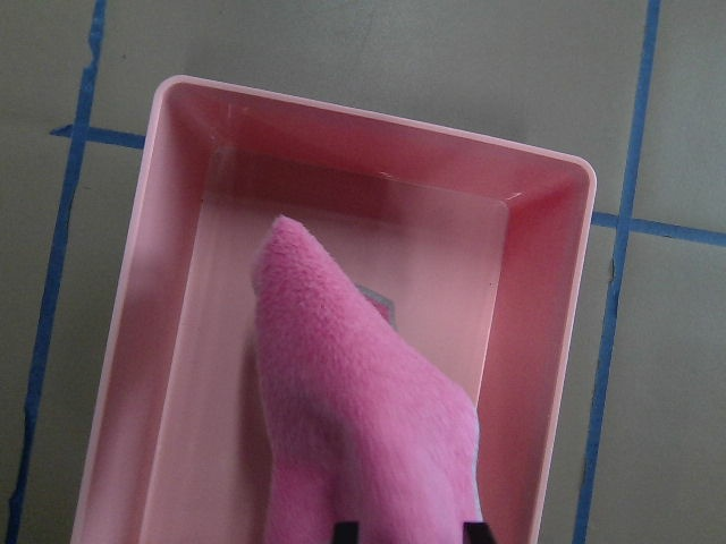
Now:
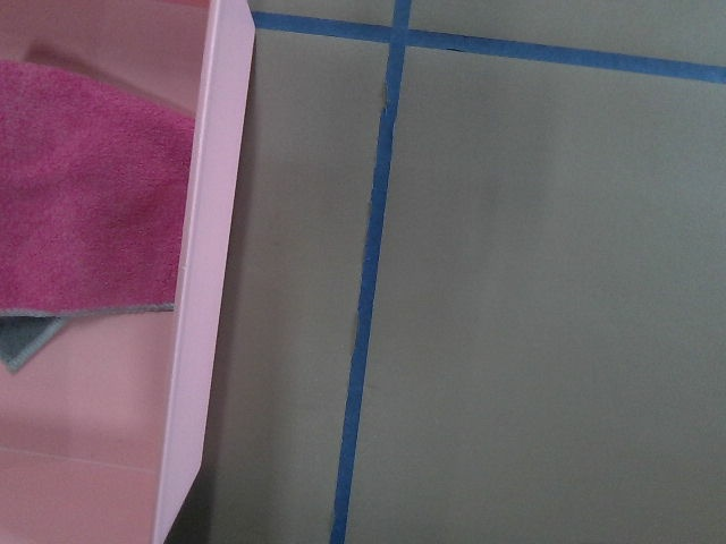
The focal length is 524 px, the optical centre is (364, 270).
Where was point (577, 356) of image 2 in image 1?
out of view
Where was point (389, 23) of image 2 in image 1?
[617, 212]
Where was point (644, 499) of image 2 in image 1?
out of view
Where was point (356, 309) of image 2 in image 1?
[583, 450]
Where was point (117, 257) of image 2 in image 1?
hidden
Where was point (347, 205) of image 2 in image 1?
[579, 360]
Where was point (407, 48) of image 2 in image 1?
[630, 233]
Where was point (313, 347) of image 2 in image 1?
[546, 483]
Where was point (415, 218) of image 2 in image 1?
[634, 372]
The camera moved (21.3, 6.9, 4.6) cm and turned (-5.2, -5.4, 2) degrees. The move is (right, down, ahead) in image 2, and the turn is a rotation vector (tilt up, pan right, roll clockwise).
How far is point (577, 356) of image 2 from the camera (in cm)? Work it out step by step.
In image 1: out of view, so can't triangulate
Estimated depth ≈ 34.6 cm
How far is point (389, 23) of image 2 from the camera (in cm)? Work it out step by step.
In image 1: (617, 212)
Lens distortion: small
With the camera's turn undone = (617, 212) rotated by (5.2, 5.4, -2) degrees = (682, 148)
Parallax in x = 682 - 389 = 293 px
Pixels from centre = 682 - 364 = 318 px
Depth = (focal length × move right - pixels from centre × move ahead) / parallax = (524 × 21.3 - 318 × 4.6) / 293 = (11161.2 - 1462.8) / 293 = 9698.4 / 293 = 33.1 cm
